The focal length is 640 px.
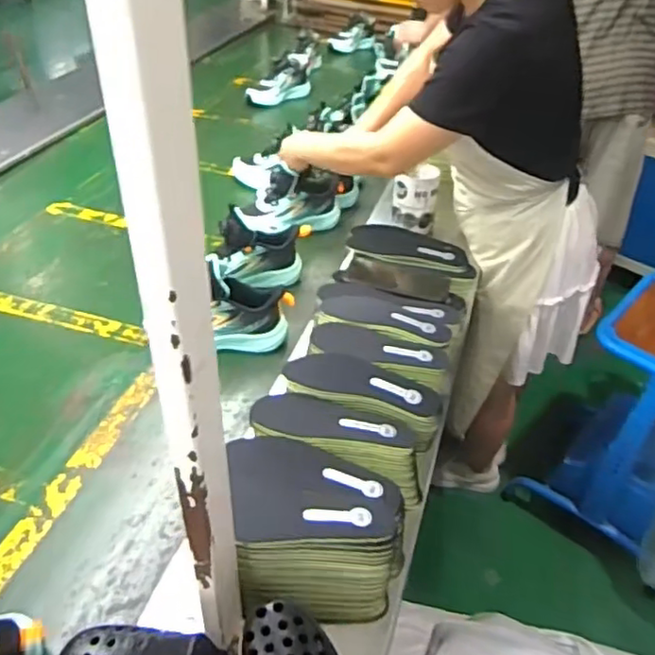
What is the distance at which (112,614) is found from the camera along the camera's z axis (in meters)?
0.631

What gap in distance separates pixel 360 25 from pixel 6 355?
1.789 meters

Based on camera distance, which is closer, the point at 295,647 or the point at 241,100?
the point at 295,647

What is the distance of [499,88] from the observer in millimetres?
957

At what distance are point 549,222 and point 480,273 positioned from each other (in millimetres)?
145

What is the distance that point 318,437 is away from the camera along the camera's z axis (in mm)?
670

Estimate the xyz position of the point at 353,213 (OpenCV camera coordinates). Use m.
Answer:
(0.056, -0.238, 1.336)

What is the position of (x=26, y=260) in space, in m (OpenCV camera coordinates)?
(-0.512, -0.114, 1.102)

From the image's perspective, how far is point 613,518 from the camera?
1.395 metres

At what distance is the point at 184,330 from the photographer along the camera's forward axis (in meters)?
0.345

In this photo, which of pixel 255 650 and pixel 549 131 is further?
pixel 549 131

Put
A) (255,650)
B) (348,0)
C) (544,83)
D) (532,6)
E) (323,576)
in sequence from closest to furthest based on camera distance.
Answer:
(255,650)
(323,576)
(532,6)
(544,83)
(348,0)

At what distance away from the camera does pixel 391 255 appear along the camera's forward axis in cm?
105.9

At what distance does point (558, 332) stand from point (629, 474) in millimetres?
378

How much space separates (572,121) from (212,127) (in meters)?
0.959

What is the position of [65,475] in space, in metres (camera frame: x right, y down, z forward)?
(-0.313, 0.178, 0.764)

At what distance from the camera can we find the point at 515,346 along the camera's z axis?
118.0cm

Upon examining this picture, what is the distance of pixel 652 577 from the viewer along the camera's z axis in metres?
1.357

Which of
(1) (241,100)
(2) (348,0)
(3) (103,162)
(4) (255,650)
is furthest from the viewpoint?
(2) (348,0)

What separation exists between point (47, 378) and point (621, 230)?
163.7 cm

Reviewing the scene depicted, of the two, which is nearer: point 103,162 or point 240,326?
point 240,326

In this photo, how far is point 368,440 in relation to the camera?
0.670 metres
